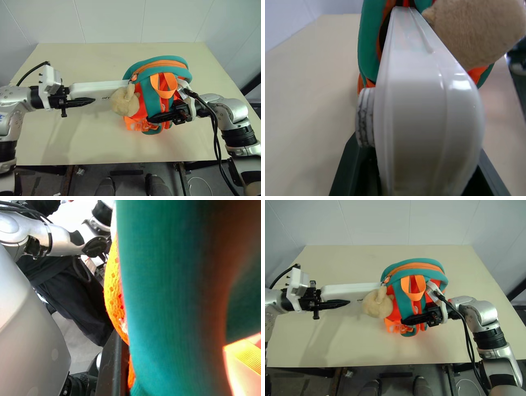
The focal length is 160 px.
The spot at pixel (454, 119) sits 2 inches from the camera.
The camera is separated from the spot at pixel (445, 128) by 2 inches.
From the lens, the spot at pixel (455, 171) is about 2 inches away.
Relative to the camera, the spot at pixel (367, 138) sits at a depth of 2 inches.
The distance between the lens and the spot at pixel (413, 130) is 2 inches.
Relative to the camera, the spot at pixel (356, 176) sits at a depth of 2 inches.
